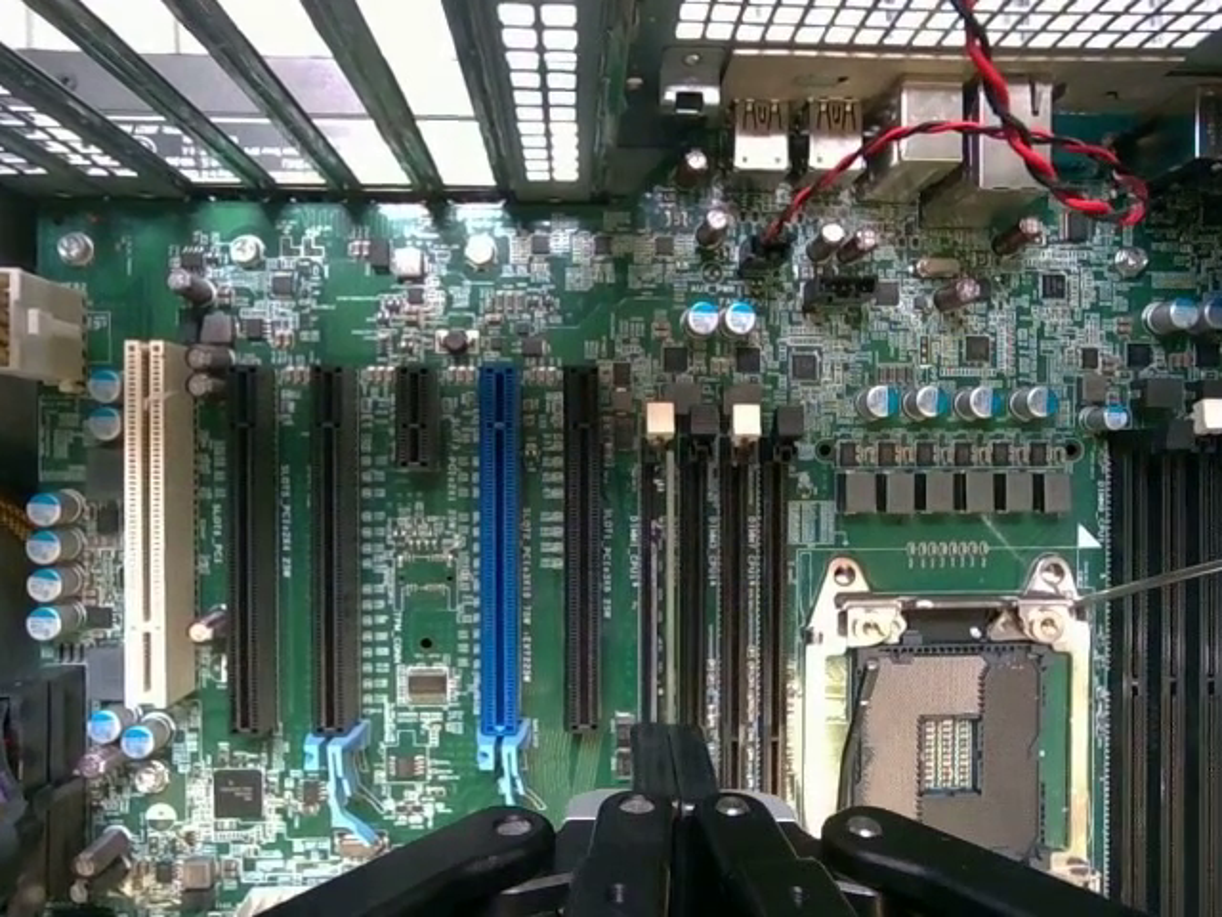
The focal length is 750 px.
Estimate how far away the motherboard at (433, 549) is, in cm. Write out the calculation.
Actual size ≈ 27.0 cm
Edge pixels: (46, 562), (1109, 528)
Size in pixels = √((1109 − 46)² + (562 − 528)²) = 1064 px
Distance = focal length × actual size ÷ size in pixels = 750 × 27.0 ÷ 1064 = 19.0 cm
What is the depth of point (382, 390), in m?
0.190
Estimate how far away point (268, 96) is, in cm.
13.9
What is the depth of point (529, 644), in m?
0.192
